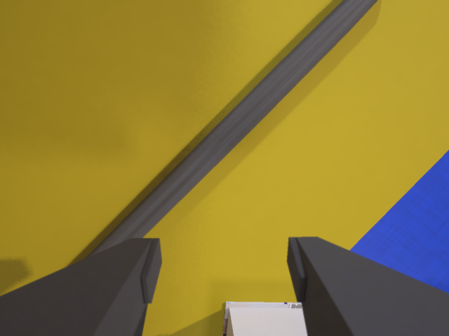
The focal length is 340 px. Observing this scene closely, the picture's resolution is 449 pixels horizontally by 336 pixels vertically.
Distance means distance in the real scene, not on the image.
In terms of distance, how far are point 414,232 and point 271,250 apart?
60 mm

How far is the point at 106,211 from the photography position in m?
0.12

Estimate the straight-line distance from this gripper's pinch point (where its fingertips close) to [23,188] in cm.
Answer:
7.8

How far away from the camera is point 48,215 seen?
4.87 inches

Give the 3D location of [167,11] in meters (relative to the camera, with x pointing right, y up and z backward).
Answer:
(-0.018, 0.050, -0.109)

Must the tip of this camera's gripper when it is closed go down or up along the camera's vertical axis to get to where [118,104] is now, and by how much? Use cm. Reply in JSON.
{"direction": "up", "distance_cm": 4.3}

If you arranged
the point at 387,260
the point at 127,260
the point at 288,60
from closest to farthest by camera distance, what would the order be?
the point at 127,260, the point at 288,60, the point at 387,260

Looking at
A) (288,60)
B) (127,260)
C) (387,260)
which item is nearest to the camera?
(127,260)

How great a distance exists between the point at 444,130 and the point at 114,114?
0.396 feet

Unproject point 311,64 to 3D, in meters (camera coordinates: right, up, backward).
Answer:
(0.028, 0.034, -0.111)

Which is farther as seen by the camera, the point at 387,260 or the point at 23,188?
the point at 387,260

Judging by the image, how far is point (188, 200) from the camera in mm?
127

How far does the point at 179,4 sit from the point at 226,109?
0.04m

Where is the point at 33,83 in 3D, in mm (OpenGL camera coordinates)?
(-62, 28, -111)

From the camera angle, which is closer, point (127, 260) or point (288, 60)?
point (127, 260)

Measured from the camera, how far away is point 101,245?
0.403ft

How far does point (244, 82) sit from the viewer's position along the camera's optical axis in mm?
117

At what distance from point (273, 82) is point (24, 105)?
0.08 metres

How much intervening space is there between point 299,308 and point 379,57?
10.3cm

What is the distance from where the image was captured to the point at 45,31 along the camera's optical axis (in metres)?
0.11

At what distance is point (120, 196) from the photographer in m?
0.12

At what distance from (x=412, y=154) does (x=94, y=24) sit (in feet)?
0.40

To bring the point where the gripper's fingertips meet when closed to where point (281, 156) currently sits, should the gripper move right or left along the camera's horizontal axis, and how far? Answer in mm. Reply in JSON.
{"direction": "right", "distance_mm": 21}

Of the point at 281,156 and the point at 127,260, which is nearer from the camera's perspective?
the point at 127,260

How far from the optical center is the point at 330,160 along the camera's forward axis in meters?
0.13

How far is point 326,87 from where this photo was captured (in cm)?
12.0

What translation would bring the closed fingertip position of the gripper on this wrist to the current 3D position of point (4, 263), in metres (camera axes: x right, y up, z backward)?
(-0.082, -0.014, -0.036)
